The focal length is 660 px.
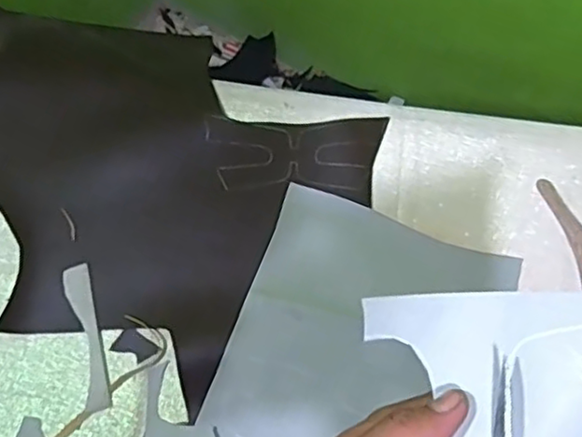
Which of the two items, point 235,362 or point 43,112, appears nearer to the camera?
point 235,362

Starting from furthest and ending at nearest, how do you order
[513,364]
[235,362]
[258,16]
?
[258,16] → [235,362] → [513,364]

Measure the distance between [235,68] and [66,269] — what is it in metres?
0.936

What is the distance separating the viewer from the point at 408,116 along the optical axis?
0.804 metres

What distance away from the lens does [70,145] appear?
0.758 m

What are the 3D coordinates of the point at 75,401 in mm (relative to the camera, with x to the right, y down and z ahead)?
(-228, 193, 689)

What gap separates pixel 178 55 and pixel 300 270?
0.319 metres

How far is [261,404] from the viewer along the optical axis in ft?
2.278

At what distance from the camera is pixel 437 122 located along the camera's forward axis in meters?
0.799

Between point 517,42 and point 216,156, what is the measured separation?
71.0 centimetres

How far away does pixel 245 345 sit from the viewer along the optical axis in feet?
2.300

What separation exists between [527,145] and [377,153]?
17.2 cm

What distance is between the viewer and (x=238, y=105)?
799 mm

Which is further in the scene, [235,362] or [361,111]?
[361,111]

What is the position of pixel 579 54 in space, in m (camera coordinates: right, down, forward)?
(0.487, -0.277, 1.134)

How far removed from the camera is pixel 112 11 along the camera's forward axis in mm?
1482

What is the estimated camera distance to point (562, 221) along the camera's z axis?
0.763 metres

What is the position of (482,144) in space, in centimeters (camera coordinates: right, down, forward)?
(22.4, -8.7, 78.2)

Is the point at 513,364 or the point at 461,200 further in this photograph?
the point at 461,200

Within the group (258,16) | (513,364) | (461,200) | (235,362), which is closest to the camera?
(513,364)

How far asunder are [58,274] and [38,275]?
22mm

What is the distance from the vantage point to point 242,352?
0.699m

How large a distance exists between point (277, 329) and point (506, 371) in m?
0.430
